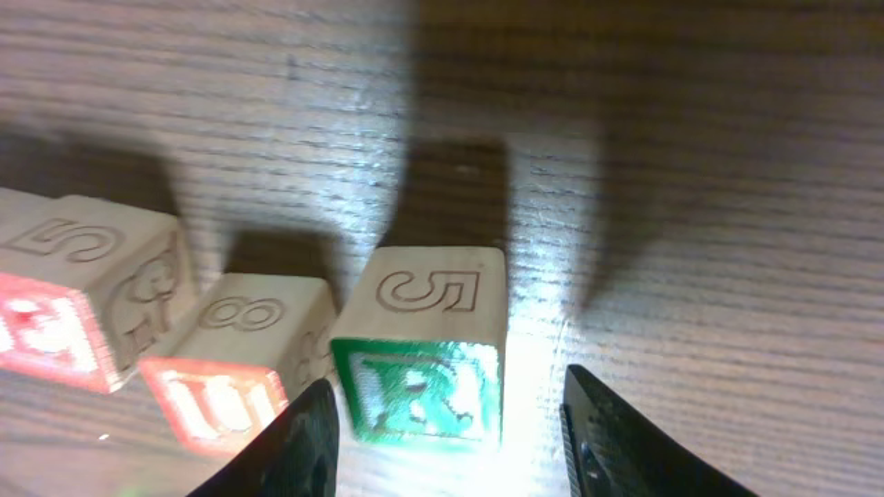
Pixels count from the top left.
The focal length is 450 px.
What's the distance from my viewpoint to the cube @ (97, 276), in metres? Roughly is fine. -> approximately 0.09 m
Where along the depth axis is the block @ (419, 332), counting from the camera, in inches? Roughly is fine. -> approximately 3 in
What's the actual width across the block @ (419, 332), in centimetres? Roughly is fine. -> approximately 3 cm
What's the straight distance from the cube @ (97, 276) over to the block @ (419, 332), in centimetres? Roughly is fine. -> approximately 7 cm
